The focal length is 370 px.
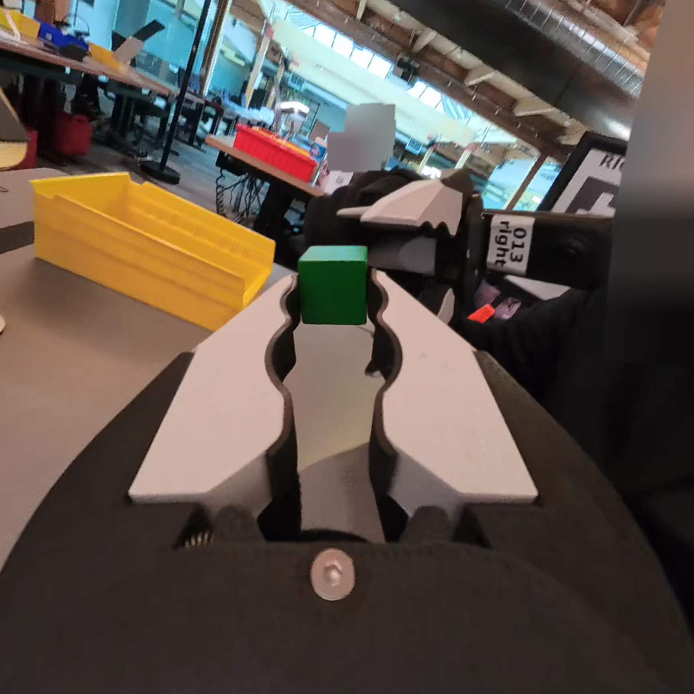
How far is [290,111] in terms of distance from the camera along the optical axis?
3.244m

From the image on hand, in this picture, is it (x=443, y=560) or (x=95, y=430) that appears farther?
(x=95, y=430)

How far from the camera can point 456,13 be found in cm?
342.2

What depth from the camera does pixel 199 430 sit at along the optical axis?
7.4 centimetres

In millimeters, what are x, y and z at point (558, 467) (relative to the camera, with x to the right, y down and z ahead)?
(38, 21, 70)

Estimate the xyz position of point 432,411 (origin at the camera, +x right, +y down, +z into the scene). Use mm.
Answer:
(18, 13, 80)

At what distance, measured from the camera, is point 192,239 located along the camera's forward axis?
2.117 feet

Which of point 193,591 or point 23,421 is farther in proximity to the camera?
point 23,421

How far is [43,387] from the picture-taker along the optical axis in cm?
33.5

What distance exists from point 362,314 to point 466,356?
5.2 centimetres

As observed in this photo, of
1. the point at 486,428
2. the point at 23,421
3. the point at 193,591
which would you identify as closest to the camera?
the point at 193,591

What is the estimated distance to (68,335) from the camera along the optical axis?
397 millimetres

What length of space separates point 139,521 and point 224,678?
2.7 cm

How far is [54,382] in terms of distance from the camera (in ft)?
1.128

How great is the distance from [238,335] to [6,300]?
459 millimetres

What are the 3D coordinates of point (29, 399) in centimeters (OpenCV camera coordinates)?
(-27.7, 4.4, 32.1)

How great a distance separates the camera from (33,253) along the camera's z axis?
1.572 ft

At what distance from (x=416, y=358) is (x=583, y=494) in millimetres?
41

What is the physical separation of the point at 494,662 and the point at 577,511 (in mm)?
29

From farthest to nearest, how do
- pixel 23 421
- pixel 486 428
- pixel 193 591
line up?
pixel 23 421 > pixel 486 428 > pixel 193 591

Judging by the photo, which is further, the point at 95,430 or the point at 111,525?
the point at 95,430

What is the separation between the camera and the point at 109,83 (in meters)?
2.715

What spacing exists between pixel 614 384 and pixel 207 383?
391 millimetres
